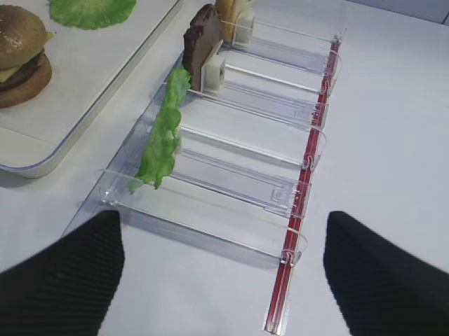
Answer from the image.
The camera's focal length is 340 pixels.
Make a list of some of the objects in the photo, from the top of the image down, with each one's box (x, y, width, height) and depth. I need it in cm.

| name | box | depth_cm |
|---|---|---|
| white tray | [0, 0, 182, 178] | 40.9 |
| green lettuce leaf | [49, 0, 87, 30] | 46.7 |
| toy hamburger | [0, 5, 52, 103] | 35.5 |
| green lettuce leaf | [135, 67, 55, 122] | 26.7 |

